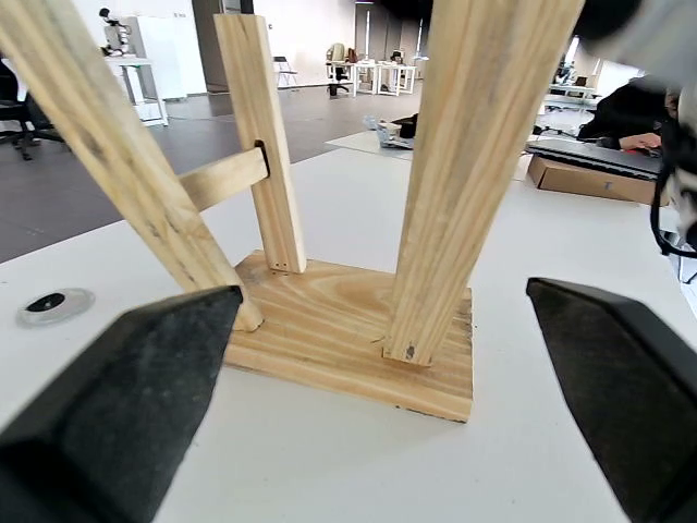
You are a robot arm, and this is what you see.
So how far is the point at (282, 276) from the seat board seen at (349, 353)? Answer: Looks like 11.5 centimeters.
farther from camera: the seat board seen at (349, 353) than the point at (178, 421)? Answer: Yes
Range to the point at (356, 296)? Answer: 29.6 centimeters from the camera.
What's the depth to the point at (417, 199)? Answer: The camera is 14.8 centimeters from the point at (417, 199).
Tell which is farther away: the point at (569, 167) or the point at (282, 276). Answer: The point at (569, 167), I'd say.
